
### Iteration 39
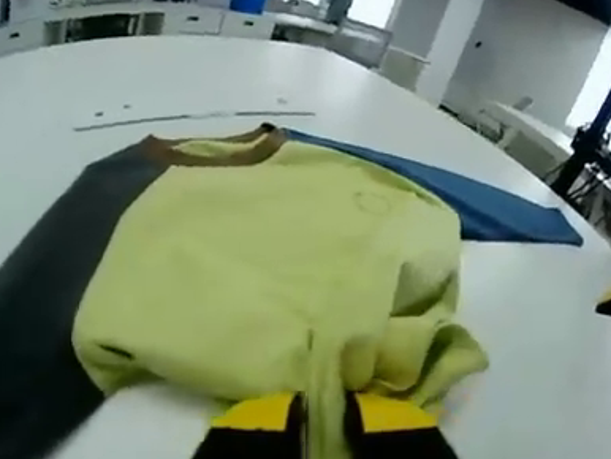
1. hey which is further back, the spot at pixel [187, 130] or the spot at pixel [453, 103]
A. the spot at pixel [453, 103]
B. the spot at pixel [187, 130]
A.
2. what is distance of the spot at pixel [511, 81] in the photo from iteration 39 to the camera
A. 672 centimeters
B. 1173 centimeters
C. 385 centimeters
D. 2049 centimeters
C.
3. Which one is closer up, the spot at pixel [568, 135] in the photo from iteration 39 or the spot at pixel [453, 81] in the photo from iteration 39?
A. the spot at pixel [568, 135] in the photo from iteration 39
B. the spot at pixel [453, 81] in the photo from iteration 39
A.

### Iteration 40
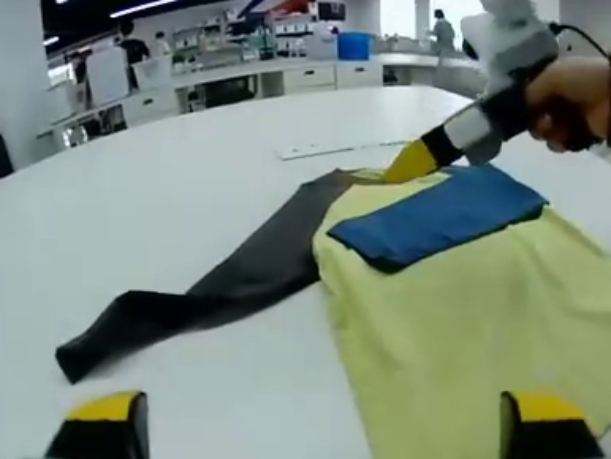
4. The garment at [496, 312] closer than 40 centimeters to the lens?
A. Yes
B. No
A.
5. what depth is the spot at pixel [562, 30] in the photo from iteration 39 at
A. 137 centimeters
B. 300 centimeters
B.
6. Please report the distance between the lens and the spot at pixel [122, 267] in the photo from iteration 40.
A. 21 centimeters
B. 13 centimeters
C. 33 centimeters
C.
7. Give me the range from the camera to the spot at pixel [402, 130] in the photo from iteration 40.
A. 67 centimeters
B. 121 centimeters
A.
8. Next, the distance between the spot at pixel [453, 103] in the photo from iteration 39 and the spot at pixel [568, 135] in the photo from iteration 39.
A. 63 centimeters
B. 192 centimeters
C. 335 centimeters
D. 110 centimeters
B.
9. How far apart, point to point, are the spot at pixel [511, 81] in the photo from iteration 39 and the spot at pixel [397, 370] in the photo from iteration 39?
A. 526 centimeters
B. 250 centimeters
A.
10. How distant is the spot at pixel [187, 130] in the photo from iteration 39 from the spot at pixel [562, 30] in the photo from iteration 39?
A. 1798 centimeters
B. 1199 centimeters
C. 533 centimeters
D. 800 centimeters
C.
